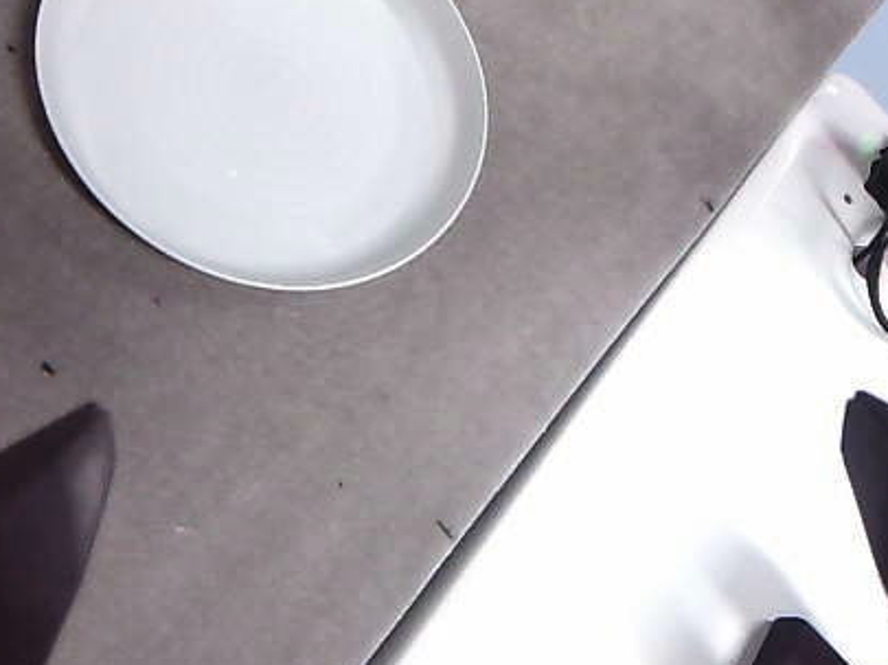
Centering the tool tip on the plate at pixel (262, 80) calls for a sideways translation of 94 millimeters to the left.
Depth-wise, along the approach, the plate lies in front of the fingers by 304 millimeters.
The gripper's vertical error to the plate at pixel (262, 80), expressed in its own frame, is 34 millimeters down.
